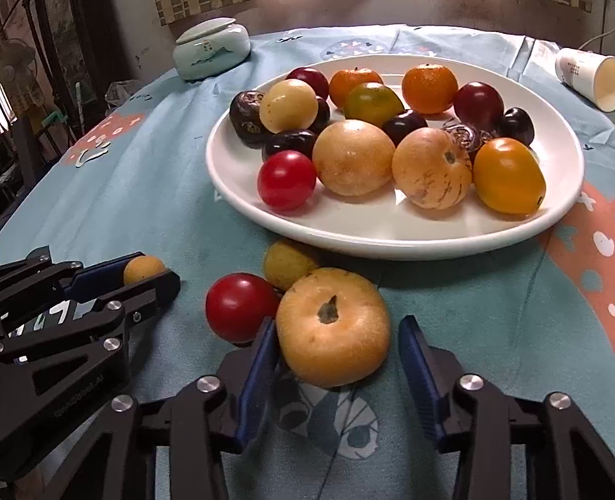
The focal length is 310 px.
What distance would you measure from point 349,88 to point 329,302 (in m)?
0.18

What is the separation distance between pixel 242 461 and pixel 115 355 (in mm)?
64

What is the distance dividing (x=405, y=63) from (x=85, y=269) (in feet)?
1.03

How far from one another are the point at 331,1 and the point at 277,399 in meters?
1.13

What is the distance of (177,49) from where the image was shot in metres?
0.41

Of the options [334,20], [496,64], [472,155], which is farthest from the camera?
[334,20]

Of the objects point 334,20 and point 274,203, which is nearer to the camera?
point 274,203

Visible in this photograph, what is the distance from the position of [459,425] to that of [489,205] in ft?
0.38

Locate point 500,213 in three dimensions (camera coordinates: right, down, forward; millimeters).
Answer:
(100, -19, 139)

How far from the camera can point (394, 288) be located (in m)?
0.14

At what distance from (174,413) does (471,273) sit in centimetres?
13.4

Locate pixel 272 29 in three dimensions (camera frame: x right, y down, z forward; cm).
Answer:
(-15.4, -81.8, 94.5)

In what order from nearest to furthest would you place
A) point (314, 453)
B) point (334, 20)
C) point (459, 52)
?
point (314, 453) < point (459, 52) < point (334, 20)

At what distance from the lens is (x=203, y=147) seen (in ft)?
0.86

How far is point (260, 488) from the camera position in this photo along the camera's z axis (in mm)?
94

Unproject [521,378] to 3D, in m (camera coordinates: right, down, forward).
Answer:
(0.085, 0.053, 0.096)

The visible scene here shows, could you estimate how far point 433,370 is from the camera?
8.0 cm

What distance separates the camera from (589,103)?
0.22m

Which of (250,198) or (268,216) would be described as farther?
(250,198)

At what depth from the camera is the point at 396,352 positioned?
11.9cm

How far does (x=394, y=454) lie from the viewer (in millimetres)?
94

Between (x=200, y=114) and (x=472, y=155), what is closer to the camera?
(x=472, y=155)

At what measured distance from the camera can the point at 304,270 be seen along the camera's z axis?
13.5 centimetres
